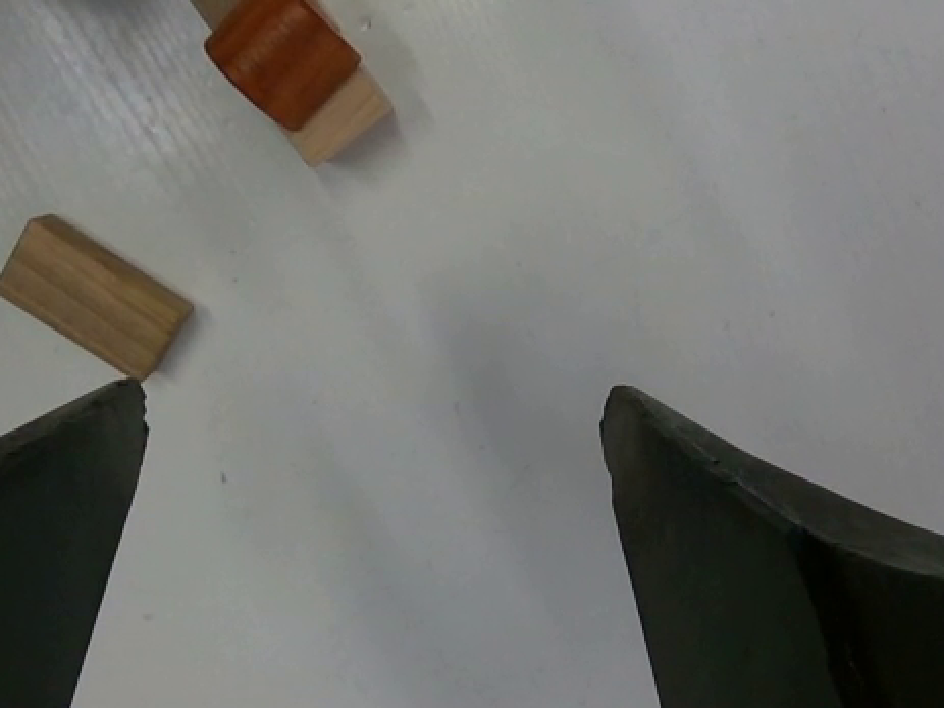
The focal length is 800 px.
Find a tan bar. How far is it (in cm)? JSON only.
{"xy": [94, 296], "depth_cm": 26.7}
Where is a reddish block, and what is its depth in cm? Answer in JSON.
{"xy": [284, 45], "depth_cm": 21.6}
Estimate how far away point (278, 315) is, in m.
0.280
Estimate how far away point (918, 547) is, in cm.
7.5
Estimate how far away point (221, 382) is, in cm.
28.7
